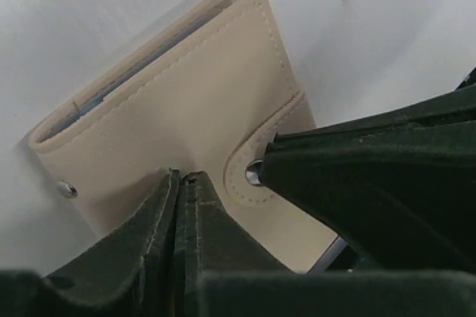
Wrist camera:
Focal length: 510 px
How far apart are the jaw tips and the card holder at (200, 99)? Approximately 25 mm.
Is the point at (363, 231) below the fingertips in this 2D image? Yes.
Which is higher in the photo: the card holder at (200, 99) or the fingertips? The card holder at (200, 99).
